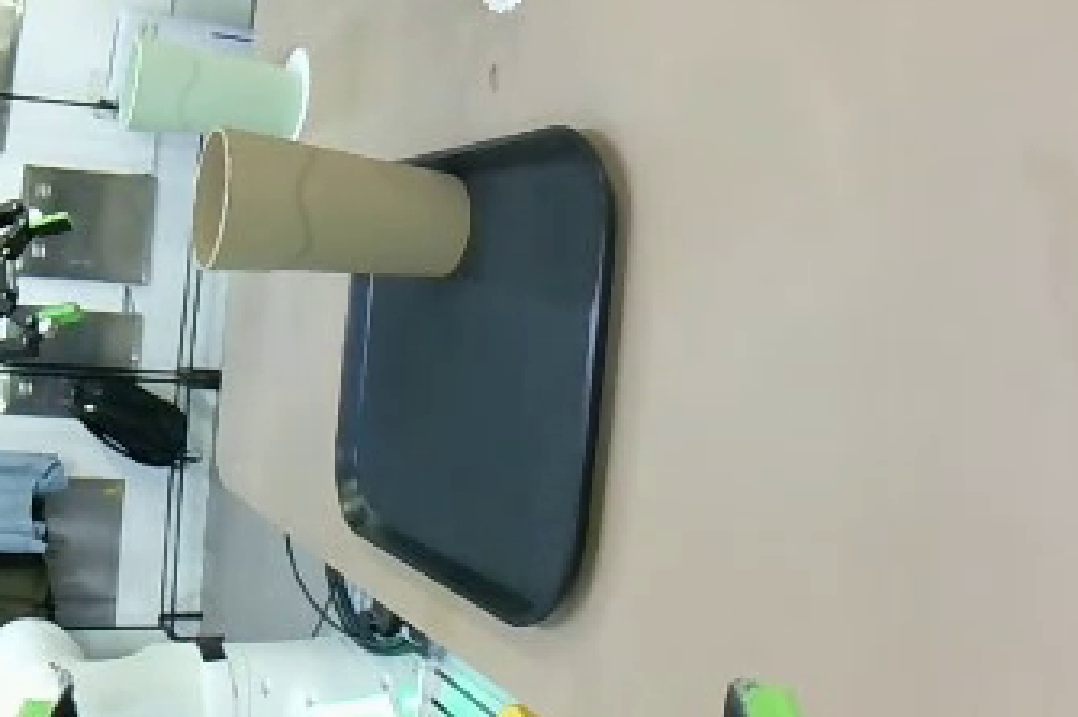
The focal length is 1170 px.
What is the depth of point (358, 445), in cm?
86.2
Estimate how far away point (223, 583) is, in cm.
437.1
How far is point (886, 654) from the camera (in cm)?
38.3
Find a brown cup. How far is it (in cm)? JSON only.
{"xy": [284, 204], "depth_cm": 65.0}
